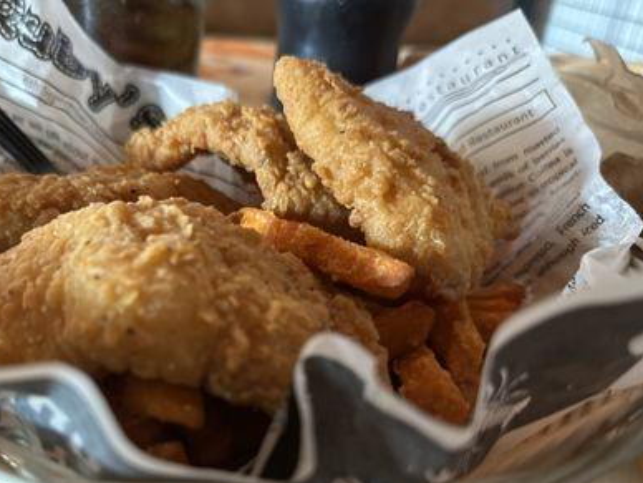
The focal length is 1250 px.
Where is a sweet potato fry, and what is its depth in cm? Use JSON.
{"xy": [332, 254], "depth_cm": 36.7}
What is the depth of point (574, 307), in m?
0.296
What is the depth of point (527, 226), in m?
0.460
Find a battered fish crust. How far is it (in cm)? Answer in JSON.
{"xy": [138, 304], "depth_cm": 30.5}
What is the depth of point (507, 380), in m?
0.313
